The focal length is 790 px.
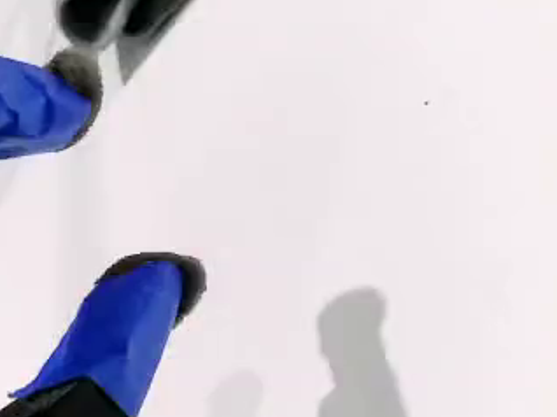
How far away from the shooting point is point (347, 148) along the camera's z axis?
0.187 meters

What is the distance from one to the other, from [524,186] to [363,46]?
0.219 ft

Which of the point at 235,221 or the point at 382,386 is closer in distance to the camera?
the point at 382,386

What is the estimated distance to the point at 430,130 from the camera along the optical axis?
0.167m

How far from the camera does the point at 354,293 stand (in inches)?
6.69

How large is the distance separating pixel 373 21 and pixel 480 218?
0.222 ft

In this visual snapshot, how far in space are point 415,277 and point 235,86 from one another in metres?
0.105

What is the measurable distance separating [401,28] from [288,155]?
1.71 inches

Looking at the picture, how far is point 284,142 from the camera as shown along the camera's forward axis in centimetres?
20.8

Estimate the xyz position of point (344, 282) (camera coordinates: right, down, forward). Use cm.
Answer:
(1.4, 1.6, 17.3)

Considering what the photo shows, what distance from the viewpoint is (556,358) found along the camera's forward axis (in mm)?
129

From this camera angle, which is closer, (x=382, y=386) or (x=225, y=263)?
(x=382, y=386)

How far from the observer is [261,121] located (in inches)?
8.71

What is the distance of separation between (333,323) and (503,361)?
0.044 meters

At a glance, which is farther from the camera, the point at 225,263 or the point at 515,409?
the point at 225,263

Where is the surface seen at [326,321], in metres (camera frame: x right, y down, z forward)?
(0.010, 0.025, 0.174)

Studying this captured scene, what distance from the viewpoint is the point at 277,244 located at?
197 mm

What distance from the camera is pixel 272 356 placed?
0.185m

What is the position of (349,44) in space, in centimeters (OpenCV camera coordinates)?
(1.8, -4.1, 20.0)

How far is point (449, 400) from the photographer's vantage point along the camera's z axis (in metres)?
0.142

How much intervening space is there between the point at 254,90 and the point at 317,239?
0.206 ft
